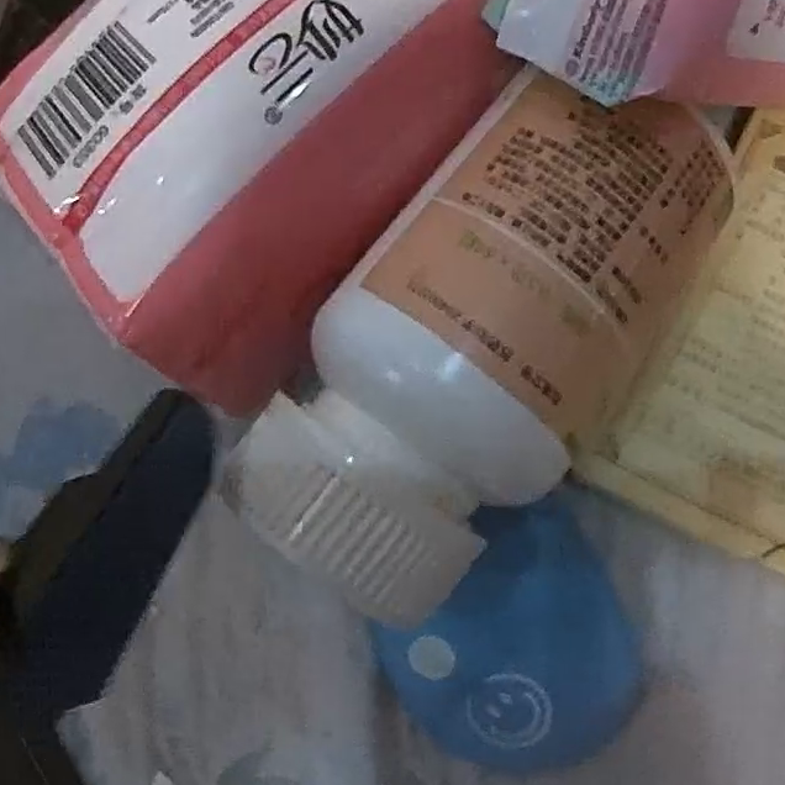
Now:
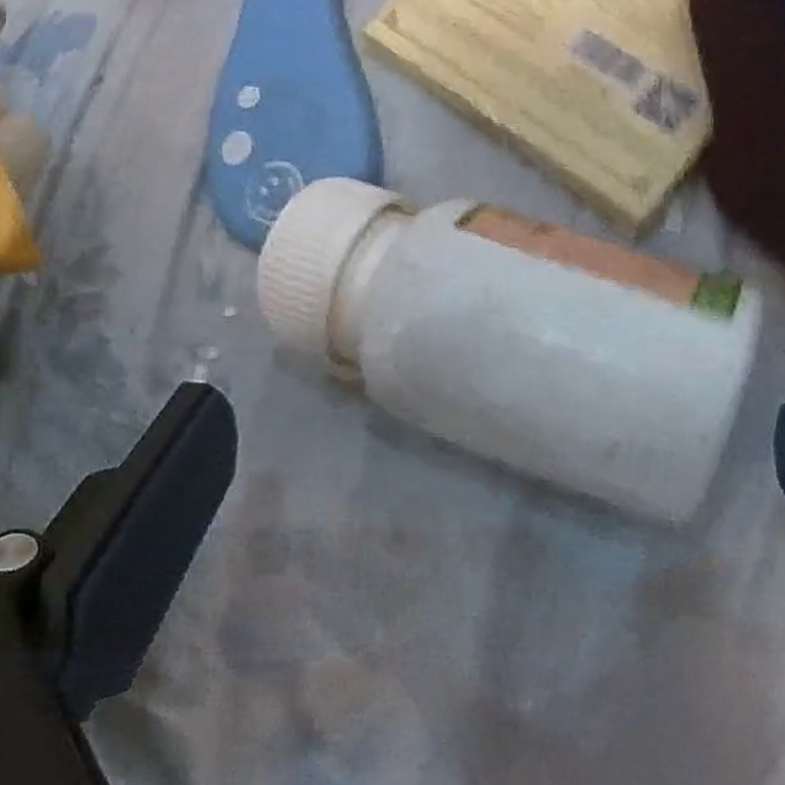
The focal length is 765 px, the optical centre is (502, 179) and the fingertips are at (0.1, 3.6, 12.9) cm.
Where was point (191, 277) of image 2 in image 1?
out of view
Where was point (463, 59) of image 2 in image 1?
[734, 505]
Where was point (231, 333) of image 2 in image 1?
out of view
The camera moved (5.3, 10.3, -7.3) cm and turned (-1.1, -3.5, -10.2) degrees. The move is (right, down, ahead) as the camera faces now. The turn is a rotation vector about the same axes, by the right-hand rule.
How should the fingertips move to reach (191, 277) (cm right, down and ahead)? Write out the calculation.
In image 1: out of view, so can't triangulate
Estimated depth ≈ 20.6 cm
Right of the camera ≈ -8.9 cm
Down from the camera ≈ 2.8 cm
Offset = (right, down, depth) - fingertips = (-8.9, 2.8, 20.6) - (0.1, 3.6, 12.9) = (-9.0, -0.8, 7.7) cm
Between the fingers? no
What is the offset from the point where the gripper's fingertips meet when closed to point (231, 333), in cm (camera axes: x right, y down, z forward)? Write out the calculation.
In image 1: out of view, so can't triangulate
Estimated depth ≈ 19.8 cm
Right of the camera ≈ -7.4 cm
Down from the camera ≈ 4.2 cm
Offset = (right, down, depth) - fingertips = (-7.4, 4.2, 19.8) - (0.1, 3.6, 12.9) = (-7.5, 0.6, 6.9) cm
Between the fingers? no
